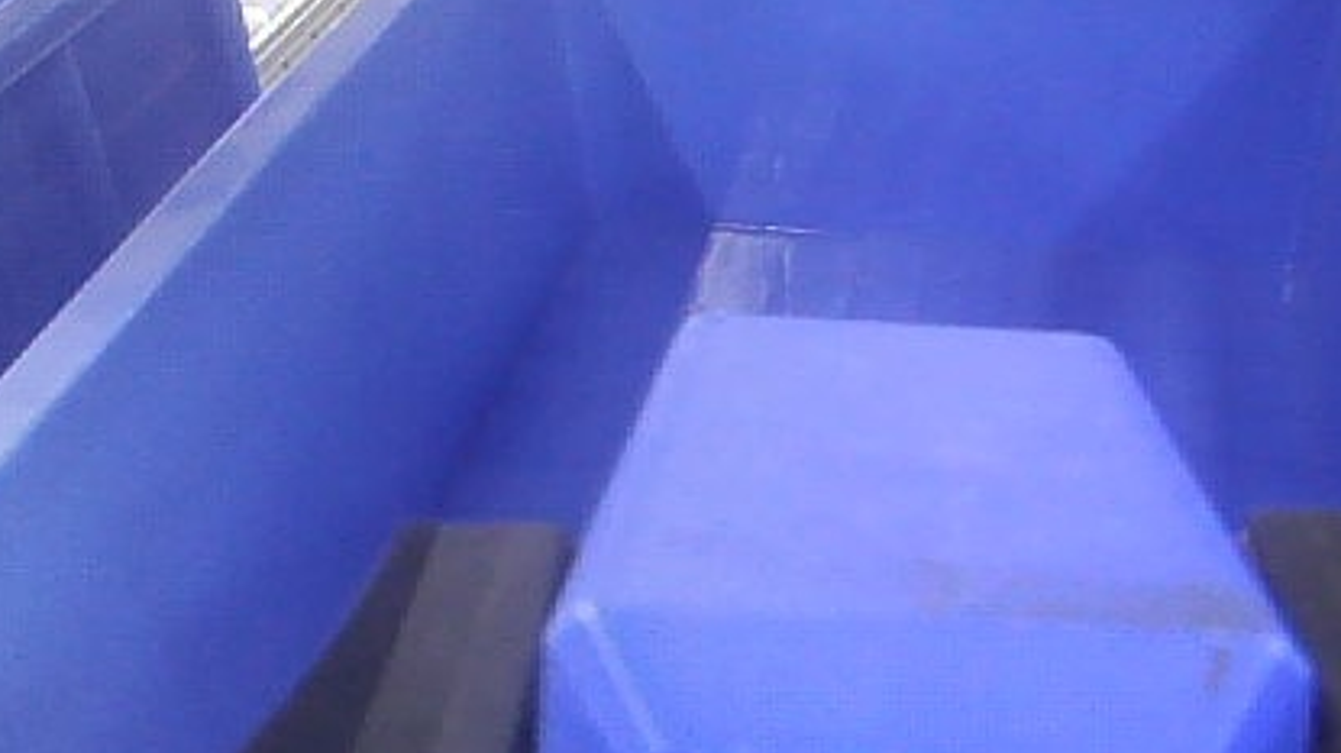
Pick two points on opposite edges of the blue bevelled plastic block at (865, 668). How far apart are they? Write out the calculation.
Physical size ≈ 3.9 cm
Edge pixels: (544, 668), (1303, 668)
Size in the image = 1303 - 544 = 759 px
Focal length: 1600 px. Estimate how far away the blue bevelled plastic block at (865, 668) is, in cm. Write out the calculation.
Depth = focal length · physical size / size in the image = 1600 · 3.9 / 759 = 8.2 cm
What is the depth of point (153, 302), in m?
0.395
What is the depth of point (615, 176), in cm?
67.8
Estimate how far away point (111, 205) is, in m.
0.582
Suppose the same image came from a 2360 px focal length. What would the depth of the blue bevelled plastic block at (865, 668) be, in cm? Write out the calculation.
Depth = focal length · physical size / size in the image = 2360 · 3.9 / 759 = 12.1 cm
